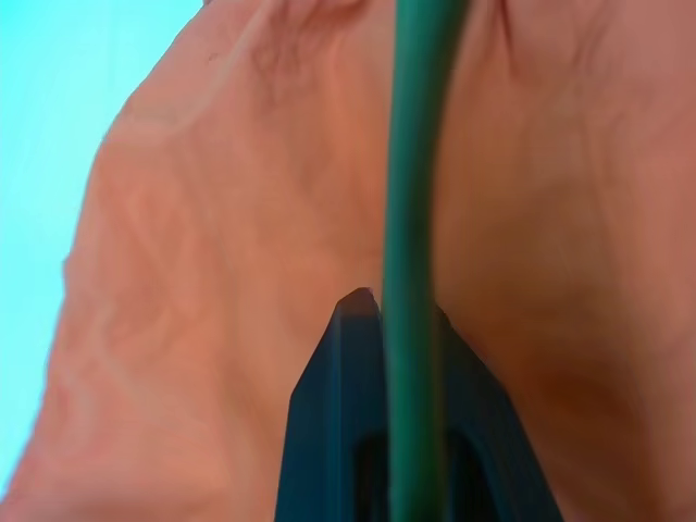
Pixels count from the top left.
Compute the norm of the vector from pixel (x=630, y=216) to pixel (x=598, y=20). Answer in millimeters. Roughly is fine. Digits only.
45
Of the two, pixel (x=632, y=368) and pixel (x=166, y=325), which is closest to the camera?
pixel (x=632, y=368)
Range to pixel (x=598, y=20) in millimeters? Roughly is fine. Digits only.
94
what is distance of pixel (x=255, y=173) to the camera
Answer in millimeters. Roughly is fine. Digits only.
113
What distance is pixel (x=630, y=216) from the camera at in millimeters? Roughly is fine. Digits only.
85
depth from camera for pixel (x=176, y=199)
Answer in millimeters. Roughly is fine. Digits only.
123
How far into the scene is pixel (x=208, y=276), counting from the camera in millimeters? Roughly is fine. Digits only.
122
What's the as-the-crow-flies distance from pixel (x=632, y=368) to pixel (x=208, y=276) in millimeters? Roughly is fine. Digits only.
103
